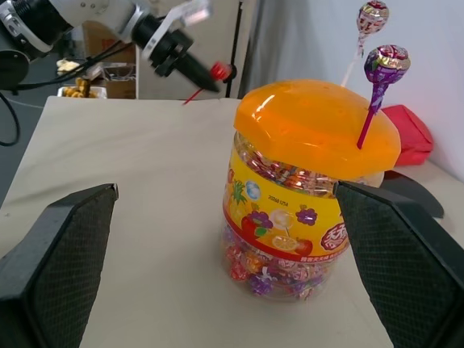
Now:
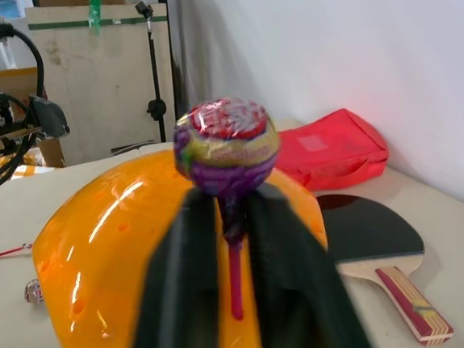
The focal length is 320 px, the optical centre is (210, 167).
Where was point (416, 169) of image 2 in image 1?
[453, 166]
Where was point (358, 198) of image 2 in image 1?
[401, 175]
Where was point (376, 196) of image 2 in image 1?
[413, 177]
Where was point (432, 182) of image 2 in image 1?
[463, 179]
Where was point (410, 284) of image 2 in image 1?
hidden
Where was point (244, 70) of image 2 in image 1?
[316, 55]
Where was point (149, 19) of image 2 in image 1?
out of view
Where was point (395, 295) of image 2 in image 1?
hidden
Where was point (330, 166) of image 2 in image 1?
hidden
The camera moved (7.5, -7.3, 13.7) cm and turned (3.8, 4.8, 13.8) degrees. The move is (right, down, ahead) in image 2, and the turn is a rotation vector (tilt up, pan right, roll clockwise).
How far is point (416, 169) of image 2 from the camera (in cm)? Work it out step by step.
In image 1: (453, 166)
Lens distortion: too large to triangulate
Estimated depth: about 54.6 cm
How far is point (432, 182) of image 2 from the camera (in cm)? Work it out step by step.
In image 1: (463, 179)
Lens distortion: too large to triangulate
Estimated depth: about 52.6 cm
